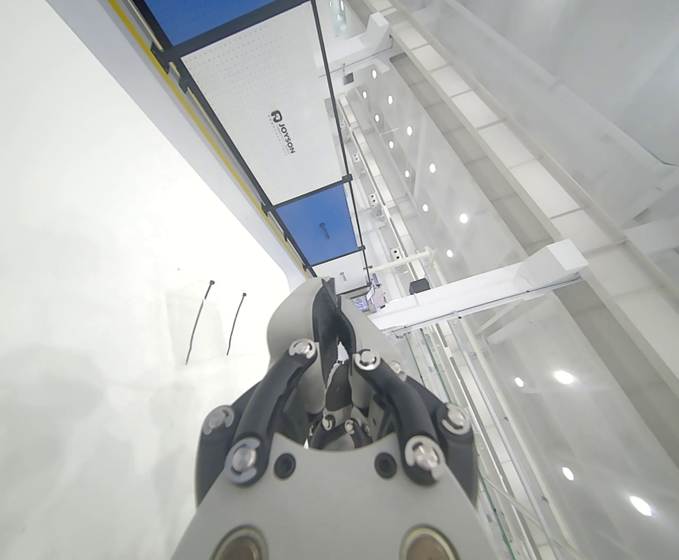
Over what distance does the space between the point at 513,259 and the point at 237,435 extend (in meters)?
3.721

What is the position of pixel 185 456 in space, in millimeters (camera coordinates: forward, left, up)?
(230, 141, -170)

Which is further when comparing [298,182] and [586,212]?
[586,212]

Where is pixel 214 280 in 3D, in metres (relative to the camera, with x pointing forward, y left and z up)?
(0.361, 0.177, 0.003)

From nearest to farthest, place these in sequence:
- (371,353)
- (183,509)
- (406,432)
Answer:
(406,432) < (371,353) < (183,509)

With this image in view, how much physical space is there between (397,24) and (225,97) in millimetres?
4322

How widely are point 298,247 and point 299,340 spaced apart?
2.296 metres

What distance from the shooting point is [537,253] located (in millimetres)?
2263

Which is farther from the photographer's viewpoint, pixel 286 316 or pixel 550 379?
pixel 550 379

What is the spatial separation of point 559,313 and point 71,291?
372.2 cm

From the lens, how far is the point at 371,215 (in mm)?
4719

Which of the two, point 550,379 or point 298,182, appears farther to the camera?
point 550,379

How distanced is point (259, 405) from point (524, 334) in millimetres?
4161

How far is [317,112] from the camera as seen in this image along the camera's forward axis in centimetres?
138.7

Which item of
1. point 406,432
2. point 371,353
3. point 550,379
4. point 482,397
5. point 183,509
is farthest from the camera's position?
point 482,397

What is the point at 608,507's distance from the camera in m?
2.626

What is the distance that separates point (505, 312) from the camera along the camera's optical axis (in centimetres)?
329.9

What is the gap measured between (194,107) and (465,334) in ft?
15.314

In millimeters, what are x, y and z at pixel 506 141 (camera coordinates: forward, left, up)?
(2764, -2072, 1653)

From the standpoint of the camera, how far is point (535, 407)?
330.6 cm

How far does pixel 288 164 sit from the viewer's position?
160.1cm

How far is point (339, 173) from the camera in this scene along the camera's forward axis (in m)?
1.741

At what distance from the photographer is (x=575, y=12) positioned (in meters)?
2.023
